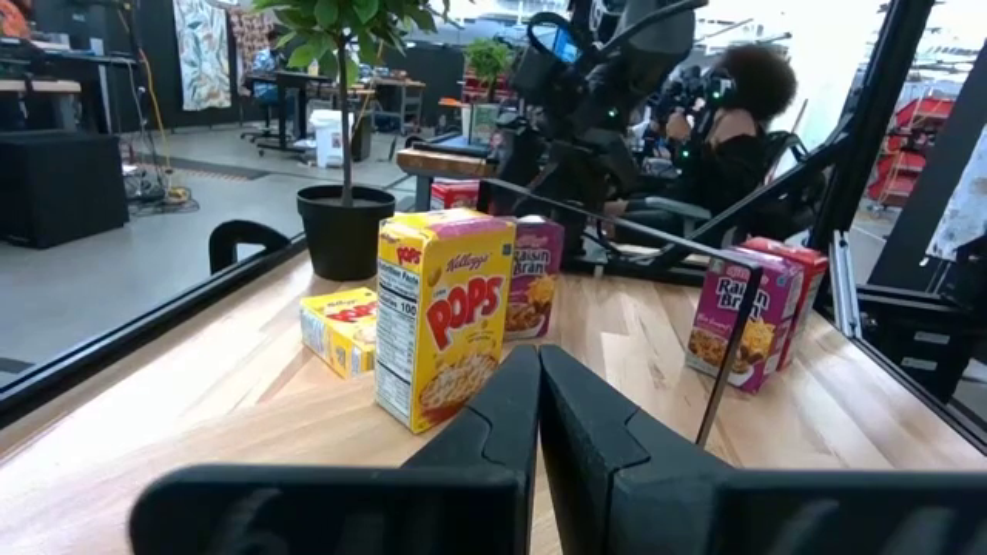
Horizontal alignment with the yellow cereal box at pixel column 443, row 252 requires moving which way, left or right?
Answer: Left.
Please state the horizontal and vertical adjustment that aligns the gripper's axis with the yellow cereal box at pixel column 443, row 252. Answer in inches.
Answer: Left: 1.6 in and down: 0.9 in.
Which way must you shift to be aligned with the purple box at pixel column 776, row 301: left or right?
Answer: Right.
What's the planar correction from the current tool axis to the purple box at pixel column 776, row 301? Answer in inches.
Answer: Right: 9.7 in and down: 4.6 in.
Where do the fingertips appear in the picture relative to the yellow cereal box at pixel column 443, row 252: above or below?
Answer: Below.
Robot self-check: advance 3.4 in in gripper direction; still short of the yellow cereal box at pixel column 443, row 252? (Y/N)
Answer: Y.
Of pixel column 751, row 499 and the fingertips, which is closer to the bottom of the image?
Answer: Pixel column 751, row 499.
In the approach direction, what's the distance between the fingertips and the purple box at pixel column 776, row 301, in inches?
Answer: 12.9 in.
